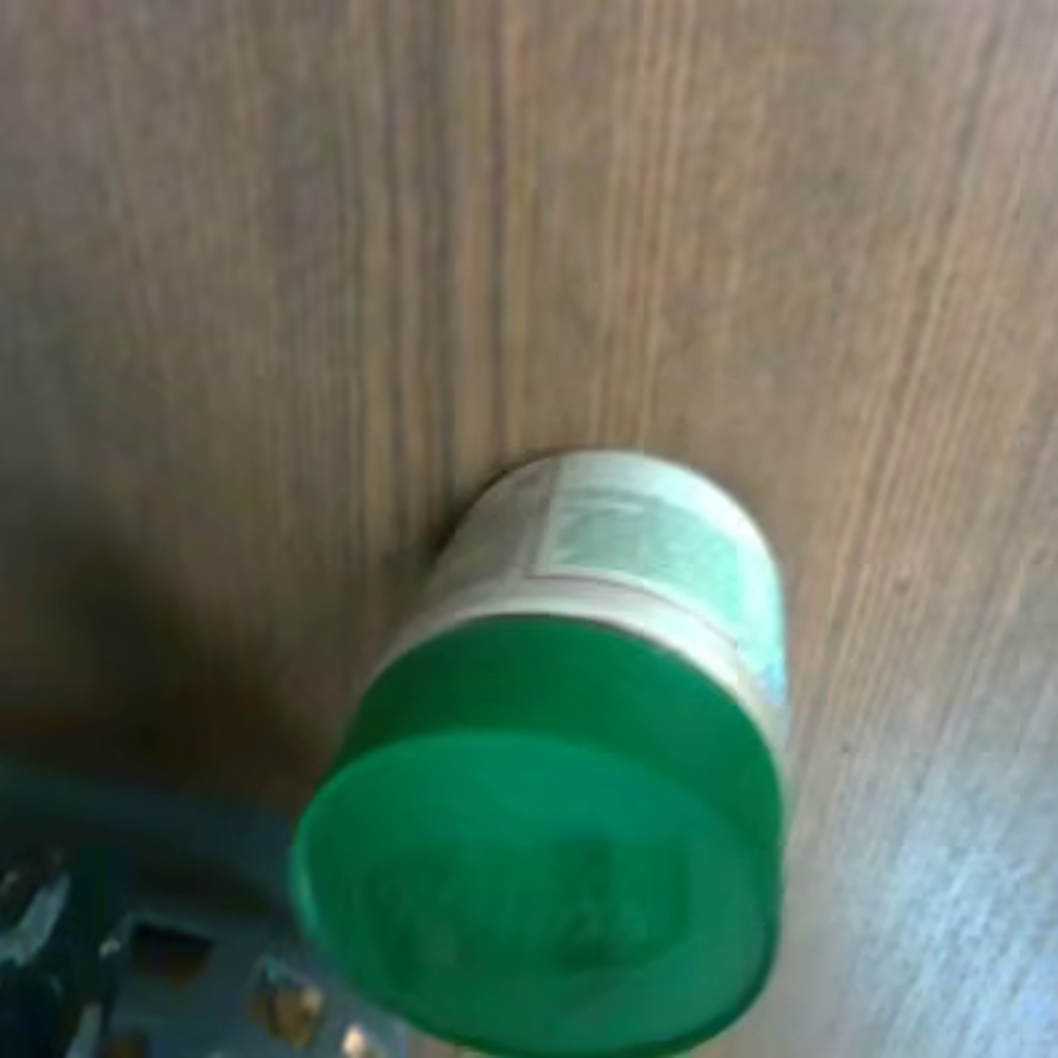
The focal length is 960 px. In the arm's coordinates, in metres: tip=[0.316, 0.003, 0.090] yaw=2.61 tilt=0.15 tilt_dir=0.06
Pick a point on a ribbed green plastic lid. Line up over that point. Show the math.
Ribbed green plastic lid: pixel (536, 853)
Spot straight below the gripper: (666, 682)
Offset right in the picture ≈ -0.015 m
Offset up in the picture ≈ -0.018 m
Picture right, in the arm's axes = (cos(yaw), sin(yaw)) = (cos(2.61), sin(2.61)) = (-0.862, 0.507)
Picture up, in the arm's axes = (-sin(yaw), cos(yaw)) = (-0.507, -0.862)
Move = offset right × picture right + offset up × picture up = -0.015 × (-0.862, 0.507) + (-0.018) × (-0.507, -0.862) = (0.022, 0.008) m
Target = tip + move = (0.316, 0.003) + (0.022, 0.008) = (0.338, 0.011) m
Distance to move = √(0.022² + 0.008²) = 0.023 m
Lined up already (within 0.02 m)? 0.023 ≥ 0.02, so no
